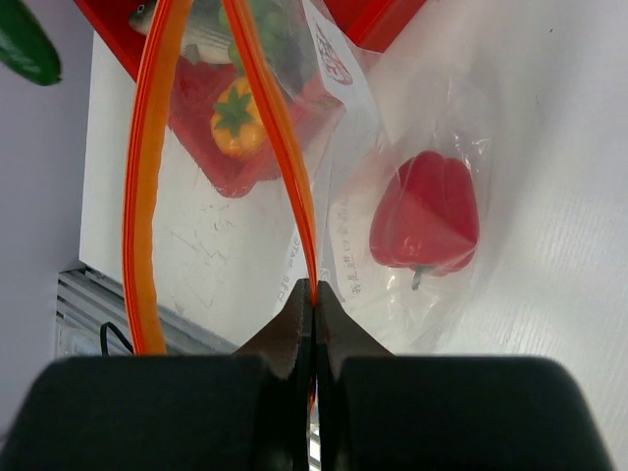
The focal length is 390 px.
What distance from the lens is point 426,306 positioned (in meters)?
0.347

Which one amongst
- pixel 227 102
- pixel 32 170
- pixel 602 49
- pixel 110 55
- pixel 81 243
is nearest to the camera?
pixel 602 49

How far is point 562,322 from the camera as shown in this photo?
29.7 cm

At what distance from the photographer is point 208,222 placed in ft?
1.515

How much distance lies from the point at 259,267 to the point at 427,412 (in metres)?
0.408

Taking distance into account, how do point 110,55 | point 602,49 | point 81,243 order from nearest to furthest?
point 602,49 → point 110,55 → point 81,243

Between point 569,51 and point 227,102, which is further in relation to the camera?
point 227,102

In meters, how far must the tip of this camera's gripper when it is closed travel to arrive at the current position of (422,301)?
0.224

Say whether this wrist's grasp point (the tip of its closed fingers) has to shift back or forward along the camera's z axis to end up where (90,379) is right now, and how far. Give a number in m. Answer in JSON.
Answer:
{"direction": "back", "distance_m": 0.116}

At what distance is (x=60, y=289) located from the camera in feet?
2.103

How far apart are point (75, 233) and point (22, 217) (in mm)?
85

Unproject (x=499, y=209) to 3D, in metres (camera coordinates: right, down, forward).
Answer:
(0.147, -0.024, 0.309)

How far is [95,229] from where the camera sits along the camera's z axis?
576 millimetres

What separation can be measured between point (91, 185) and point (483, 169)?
1.761ft

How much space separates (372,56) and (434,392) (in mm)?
345

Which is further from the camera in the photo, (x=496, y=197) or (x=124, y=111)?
(x=124, y=111)

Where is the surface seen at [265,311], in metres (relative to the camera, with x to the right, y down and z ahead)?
(-0.059, 0.081, 0.435)

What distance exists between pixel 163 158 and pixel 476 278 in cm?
39.2

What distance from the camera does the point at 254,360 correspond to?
36 mm

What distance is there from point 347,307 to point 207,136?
0.213 meters

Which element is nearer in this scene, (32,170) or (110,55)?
(110,55)

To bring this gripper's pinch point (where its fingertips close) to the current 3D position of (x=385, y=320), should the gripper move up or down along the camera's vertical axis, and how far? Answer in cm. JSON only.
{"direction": "down", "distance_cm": 5.8}

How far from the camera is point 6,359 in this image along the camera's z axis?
60.8 centimetres

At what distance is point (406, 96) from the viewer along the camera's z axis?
335 millimetres

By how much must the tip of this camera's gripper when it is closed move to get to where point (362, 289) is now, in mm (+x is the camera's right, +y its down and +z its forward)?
(45, 29, 224)

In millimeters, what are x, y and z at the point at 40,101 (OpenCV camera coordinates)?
(-389, -194, 533)

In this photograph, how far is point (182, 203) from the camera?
0.480 metres
